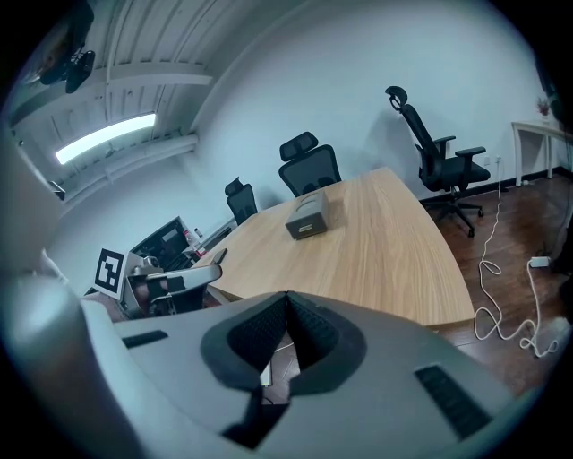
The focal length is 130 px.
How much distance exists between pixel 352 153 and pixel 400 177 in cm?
58.5

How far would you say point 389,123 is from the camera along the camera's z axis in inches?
37.00

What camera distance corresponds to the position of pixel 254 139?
1684mm

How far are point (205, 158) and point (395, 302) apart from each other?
10.179ft

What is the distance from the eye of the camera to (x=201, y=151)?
2199mm

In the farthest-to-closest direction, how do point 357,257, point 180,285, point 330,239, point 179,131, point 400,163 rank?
point 179,131 → point 400,163 → point 330,239 → point 357,257 → point 180,285

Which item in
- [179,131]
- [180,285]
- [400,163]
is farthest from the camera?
[179,131]

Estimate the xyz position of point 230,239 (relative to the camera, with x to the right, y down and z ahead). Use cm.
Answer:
(-40.2, 9.0, 92.1)

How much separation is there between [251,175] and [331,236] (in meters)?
2.00

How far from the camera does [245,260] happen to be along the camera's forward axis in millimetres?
504

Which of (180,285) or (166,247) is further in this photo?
(166,247)

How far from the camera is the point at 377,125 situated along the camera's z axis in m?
1.01

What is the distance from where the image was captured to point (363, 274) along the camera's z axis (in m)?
0.21

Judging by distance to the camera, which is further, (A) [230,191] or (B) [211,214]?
(B) [211,214]

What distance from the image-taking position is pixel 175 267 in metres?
2.19

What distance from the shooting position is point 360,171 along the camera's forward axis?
4.401 feet

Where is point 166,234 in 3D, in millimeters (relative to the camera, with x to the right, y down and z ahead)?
(-2384, 142, 2149)

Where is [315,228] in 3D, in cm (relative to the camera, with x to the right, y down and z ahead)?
(8.4, 0.3, 39.2)

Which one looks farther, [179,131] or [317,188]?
[179,131]

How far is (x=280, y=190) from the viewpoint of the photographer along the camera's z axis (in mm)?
1952

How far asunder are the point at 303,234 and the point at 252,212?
145.6 centimetres

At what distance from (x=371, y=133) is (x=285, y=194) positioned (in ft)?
4.34

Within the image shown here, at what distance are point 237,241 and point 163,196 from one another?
2631mm
